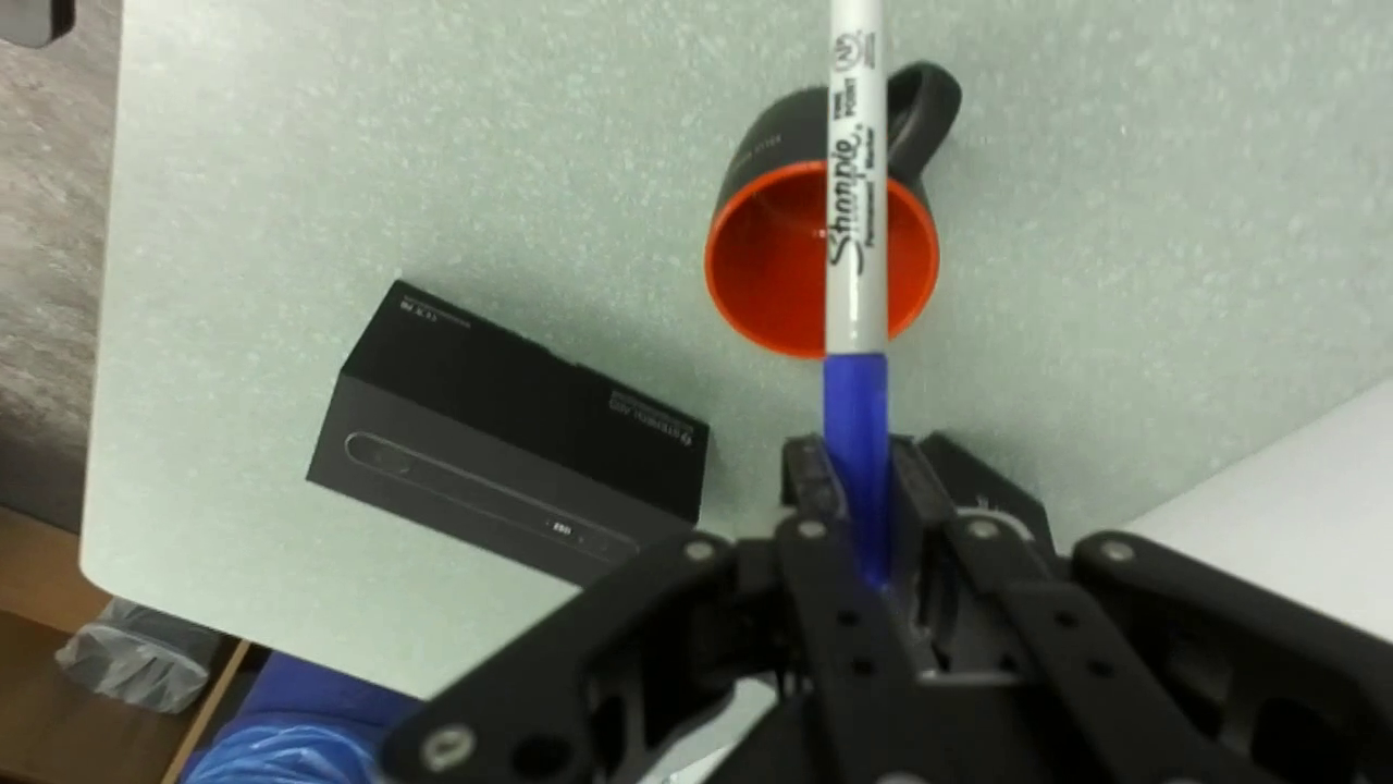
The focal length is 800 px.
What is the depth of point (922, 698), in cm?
8.5
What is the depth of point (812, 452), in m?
0.16
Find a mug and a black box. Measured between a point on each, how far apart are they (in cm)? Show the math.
Mug: pixel (766, 237), depth ~ 35.4 cm
Black box: pixel (485, 439), depth ~ 41.2 cm
Gap across the image ~ 16.8 cm
Depth gap = 41.2 - 35.4 = 5.8 cm
Distance = sqrt(gap across the image**2 + depth gap**2) = sqrt(16.8**2 + 5.8**2) = 17.8 cm
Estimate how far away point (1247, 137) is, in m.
0.34
